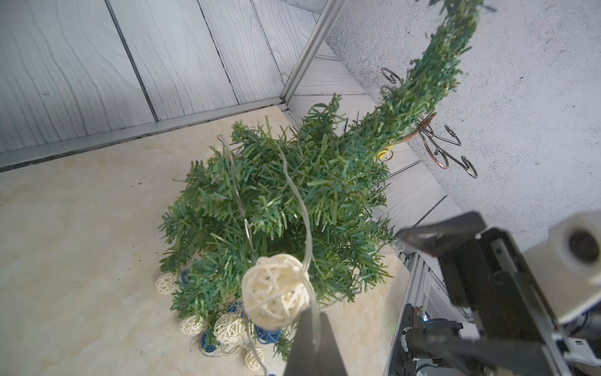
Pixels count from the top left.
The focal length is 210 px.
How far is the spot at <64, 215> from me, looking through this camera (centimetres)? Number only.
30.8
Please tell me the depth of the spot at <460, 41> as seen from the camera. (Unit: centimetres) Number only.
11.2
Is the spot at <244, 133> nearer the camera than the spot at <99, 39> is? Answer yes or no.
yes
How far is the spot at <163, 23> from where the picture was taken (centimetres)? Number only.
33.1
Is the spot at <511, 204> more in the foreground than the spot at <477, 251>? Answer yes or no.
no
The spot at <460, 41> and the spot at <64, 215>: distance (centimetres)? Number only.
49.1
